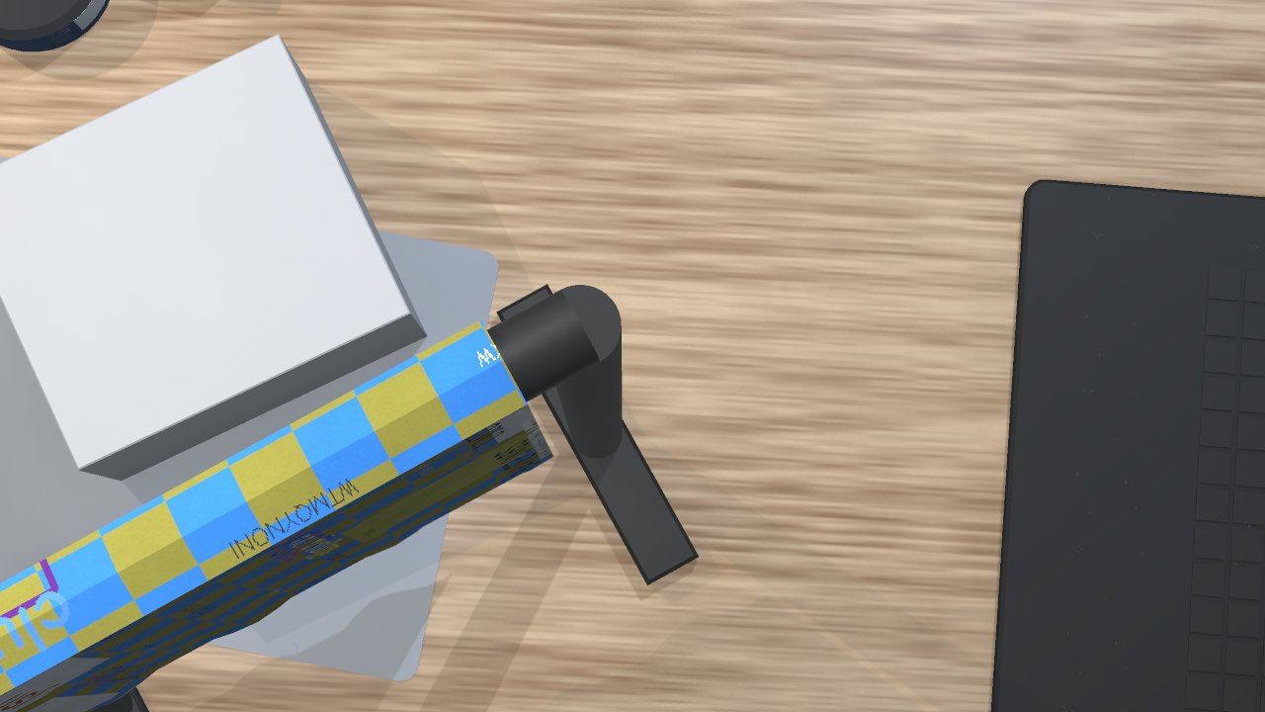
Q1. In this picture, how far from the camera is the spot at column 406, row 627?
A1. Depth: 1.174 meters.

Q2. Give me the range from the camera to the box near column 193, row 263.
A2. About 1.098 meters.

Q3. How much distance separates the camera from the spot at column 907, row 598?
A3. Approximately 1.178 meters.

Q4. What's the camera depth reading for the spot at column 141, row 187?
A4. The camera is 1.101 meters from the spot at column 141, row 187.

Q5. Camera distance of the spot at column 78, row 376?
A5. The spot at column 78, row 376 sits about 1.092 meters away.

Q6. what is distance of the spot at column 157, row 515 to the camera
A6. The depth is 0.697 meters.

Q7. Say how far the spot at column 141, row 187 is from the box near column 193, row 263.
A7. The distance is about 0.045 meters.

